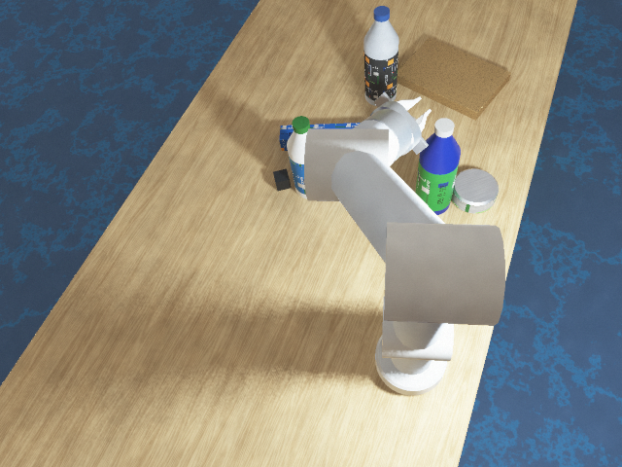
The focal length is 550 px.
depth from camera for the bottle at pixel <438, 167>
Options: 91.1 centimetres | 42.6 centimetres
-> 91.1 centimetres
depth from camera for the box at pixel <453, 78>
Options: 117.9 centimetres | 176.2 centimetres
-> 117.9 centimetres
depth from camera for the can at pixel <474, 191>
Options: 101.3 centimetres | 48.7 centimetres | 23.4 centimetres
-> 101.3 centimetres
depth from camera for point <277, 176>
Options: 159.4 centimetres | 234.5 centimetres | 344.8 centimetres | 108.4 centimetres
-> 108.4 centimetres
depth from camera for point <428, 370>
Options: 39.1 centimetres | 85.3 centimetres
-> 85.3 centimetres
